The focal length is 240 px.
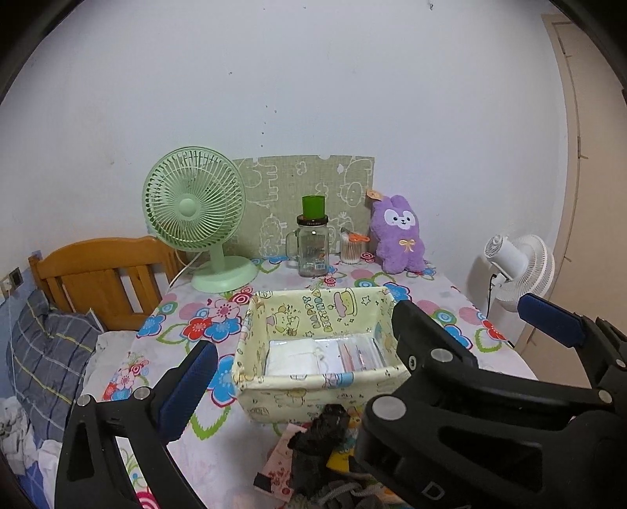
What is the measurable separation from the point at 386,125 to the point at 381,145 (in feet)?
0.209

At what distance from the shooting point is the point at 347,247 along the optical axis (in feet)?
2.084

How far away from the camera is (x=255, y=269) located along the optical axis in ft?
1.987

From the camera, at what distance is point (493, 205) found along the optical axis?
0.701 metres

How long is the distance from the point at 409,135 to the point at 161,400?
755 millimetres

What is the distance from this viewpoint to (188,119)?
1.608 feet

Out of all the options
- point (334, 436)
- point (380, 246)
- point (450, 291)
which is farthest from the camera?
point (380, 246)

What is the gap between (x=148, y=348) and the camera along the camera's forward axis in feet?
1.143

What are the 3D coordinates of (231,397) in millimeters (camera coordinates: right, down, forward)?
(-116, 169, 283)

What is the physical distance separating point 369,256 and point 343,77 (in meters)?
0.529

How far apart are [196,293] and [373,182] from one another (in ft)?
1.820

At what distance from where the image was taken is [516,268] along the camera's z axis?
23.78 inches

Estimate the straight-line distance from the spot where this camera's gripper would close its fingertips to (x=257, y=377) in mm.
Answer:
109

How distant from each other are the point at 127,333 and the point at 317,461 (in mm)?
617

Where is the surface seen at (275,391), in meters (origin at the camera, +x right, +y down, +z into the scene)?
(-0.040, 0.115, 0.212)

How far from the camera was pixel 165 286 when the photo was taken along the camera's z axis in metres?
0.696

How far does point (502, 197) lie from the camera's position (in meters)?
0.690

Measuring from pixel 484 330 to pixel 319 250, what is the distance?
402mm

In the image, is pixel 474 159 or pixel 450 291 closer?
pixel 450 291

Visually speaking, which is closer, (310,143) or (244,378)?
(244,378)

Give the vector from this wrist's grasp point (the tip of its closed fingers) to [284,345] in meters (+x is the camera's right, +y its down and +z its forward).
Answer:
(-0.046, 0.069, 0.208)

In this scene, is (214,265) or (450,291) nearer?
(450,291)

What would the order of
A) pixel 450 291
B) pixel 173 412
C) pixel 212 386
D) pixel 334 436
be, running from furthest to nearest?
pixel 450 291 > pixel 212 386 > pixel 334 436 > pixel 173 412

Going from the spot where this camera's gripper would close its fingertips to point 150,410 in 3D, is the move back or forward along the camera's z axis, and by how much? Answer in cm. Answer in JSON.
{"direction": "back", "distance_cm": 7.0}

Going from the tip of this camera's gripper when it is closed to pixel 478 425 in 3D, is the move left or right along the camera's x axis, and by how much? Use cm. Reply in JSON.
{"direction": "right", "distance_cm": 4.0}

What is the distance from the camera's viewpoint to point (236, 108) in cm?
50.2

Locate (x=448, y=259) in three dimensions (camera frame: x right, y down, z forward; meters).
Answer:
(0.481, -0.050, 0.782)
